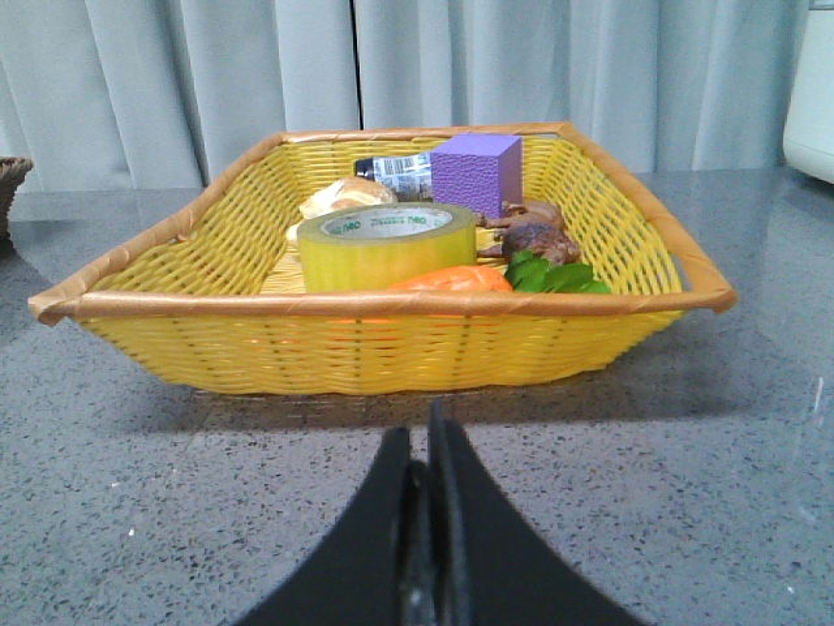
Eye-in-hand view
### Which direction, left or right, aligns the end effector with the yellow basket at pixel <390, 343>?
Left

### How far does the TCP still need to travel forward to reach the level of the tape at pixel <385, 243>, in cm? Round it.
24 cm

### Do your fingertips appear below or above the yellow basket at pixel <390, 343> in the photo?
Below

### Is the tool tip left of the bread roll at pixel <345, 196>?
No

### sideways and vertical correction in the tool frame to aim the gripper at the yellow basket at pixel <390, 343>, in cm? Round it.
Left: 1 cm, down: 5 cm

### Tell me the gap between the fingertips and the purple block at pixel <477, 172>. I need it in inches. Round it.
17 in

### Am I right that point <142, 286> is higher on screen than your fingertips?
Yes

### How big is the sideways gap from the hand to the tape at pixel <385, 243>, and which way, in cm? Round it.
Left: 2 cm

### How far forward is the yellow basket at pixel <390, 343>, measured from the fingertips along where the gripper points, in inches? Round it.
6 in

